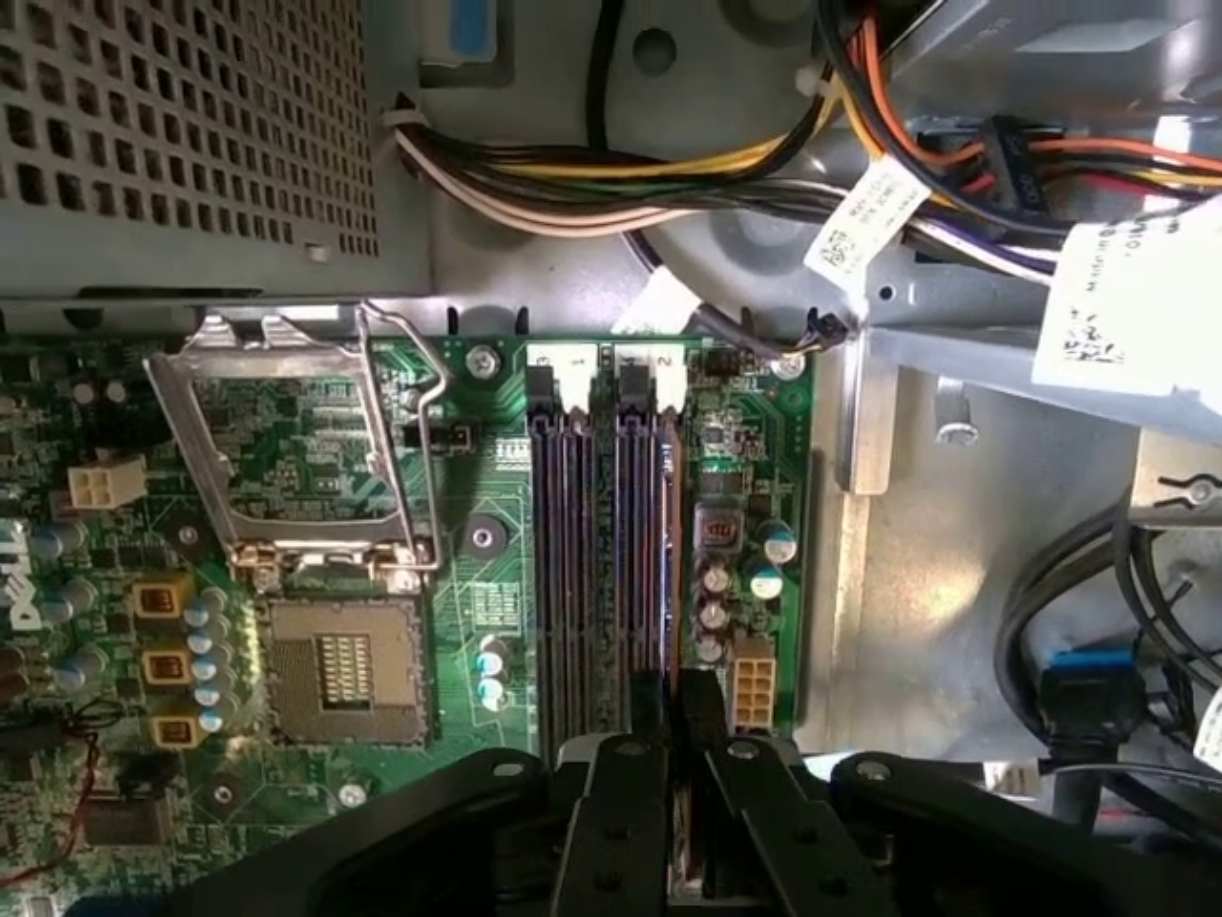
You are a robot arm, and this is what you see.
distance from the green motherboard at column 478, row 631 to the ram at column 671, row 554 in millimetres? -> Just about 55 millimetres.
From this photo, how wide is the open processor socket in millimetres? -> That'd be about 39 millimetres.
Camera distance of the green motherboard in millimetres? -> Maybe 196 millimetres.
